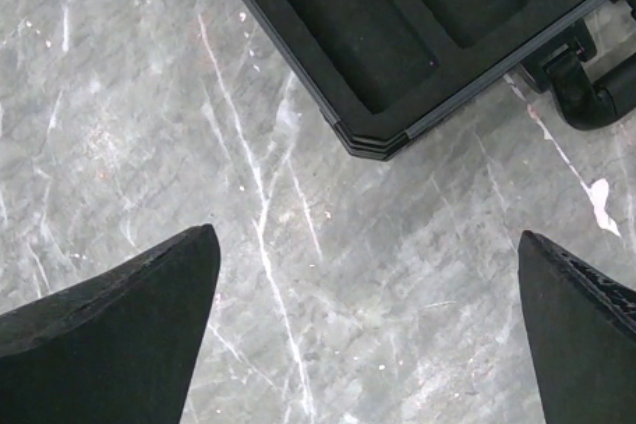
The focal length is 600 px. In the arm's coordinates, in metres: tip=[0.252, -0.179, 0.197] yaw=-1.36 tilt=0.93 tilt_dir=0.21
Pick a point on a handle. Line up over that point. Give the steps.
Handle: pixel (594, 105)
Going straight down, the gripper lands at: (381, 219)
Offset right in the image ≈ 0.110 m
Offset up in the image ≈ 0.059 m
Image right, in the arm's axes = (cos(yaw), sin(yaw)) = (cos(-1.36), sin(-1.36)) = (0.209, -0.978)
Image up, in the arm's axes = (-sin(yaw), cos(yaw)) = (0.978, 0.209)
Move = offset right × image right + offset up × image up = 0.110 × (0.209, -0.978) + 0.059 × (0.978, 0.209) = (0.081, -0.095) m
New position = tip + move = (0.252, -0.179) + (0.081, -0.095) = (0.333, -0.274) m
Length of the move = √(0.081² + (-0.095)²) = 0.125 m
Lined up before the move (within 0.02 m)? 0.125 ≥ 0.02, so no
